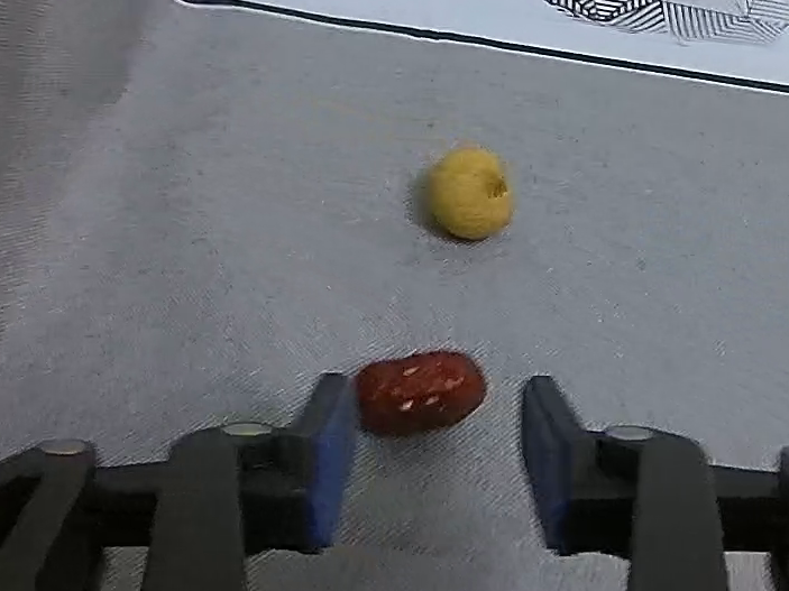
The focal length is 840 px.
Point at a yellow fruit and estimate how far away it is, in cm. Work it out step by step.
Position in the image: (469, 192)
Opposite edges: (460, 147), (470, 242)
Span in the image = sqrt((470 - 460)^2 + (242 - 147)^2) = 96 px
True span ≈ 2.9 cm
Distance from the camera = focal length * true span / span in the image = 840 * 2.9 / 96 = 25.4 cm
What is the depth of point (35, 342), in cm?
21.4
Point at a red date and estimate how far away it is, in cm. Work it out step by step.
Position in the image: (419, 394)
Opposite edges: (412, 354), (429, 431)
Span in the image = sqrt((429 - 412)^2 + (431 - 354)^2) = 79 px
True span ≈ 2.0 cm
Distance from the camera = focal length * true span / span in the image = 840 * 2.0 / 79 = 21.3 cm
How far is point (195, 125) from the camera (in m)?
0.280
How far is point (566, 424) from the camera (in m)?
0.117
